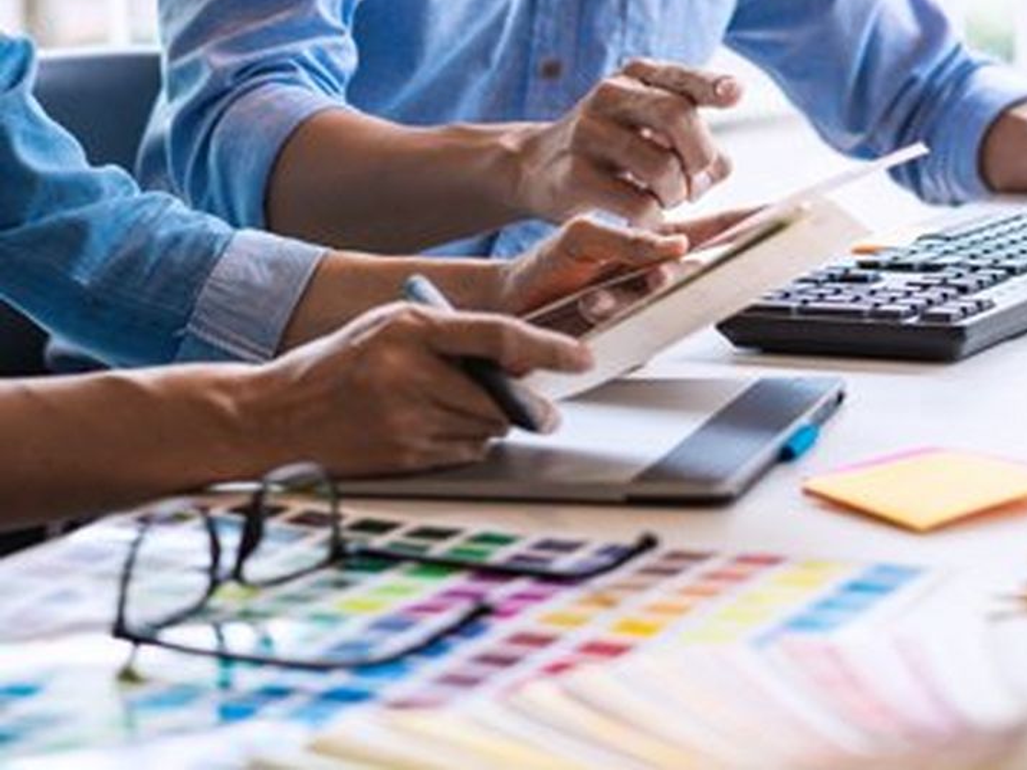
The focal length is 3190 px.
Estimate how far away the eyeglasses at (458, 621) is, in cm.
127.9
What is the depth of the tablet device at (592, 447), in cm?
144.4
